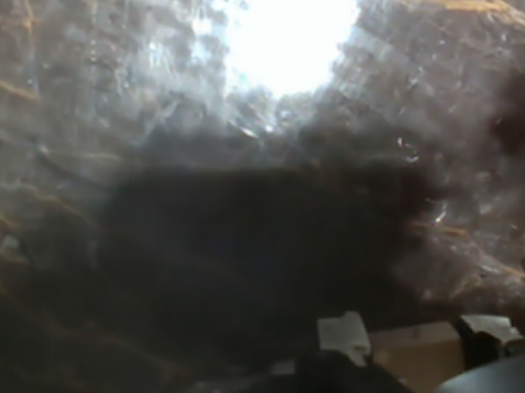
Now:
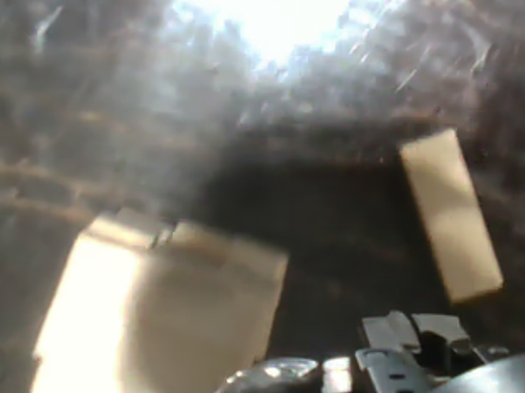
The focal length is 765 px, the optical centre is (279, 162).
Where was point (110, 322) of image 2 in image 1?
out of view
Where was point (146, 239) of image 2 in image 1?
out of view
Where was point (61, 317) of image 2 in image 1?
out of view
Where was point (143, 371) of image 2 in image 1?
out of view
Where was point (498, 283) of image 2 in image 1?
out of view
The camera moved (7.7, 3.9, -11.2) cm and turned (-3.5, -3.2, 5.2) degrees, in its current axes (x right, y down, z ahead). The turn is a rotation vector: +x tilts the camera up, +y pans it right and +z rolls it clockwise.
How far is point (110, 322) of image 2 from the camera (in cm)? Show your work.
Same point in image 1: out of view, so can't triangulate
Depth by eye ≈ 29.0 cm
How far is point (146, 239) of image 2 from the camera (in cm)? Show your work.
Same point in image 1: out of view, so can't triangulate
Depth by eye ≈ 30.4 cm
